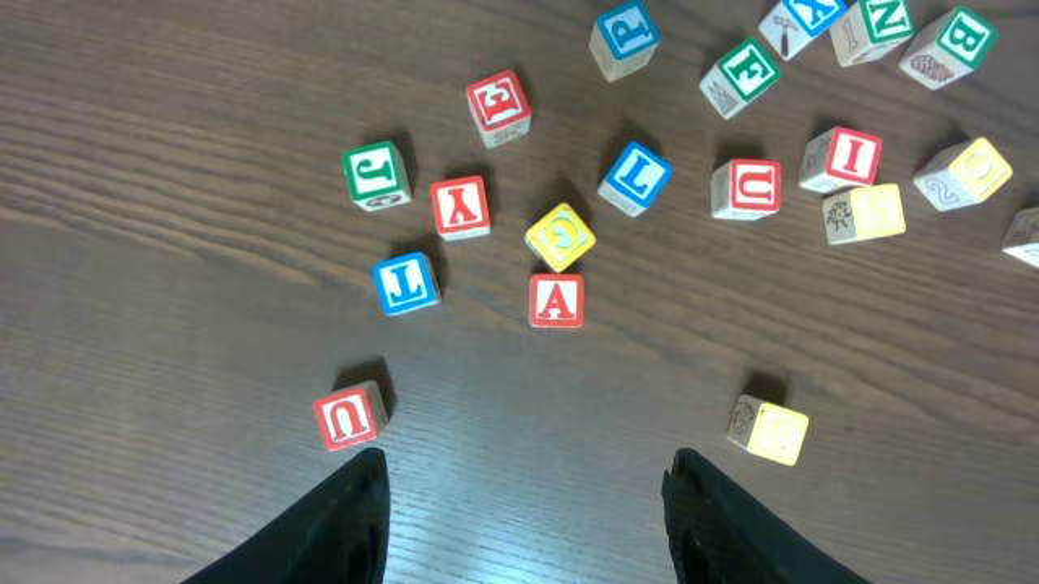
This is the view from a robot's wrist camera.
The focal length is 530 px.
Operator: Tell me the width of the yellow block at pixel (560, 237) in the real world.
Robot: 0.031 m
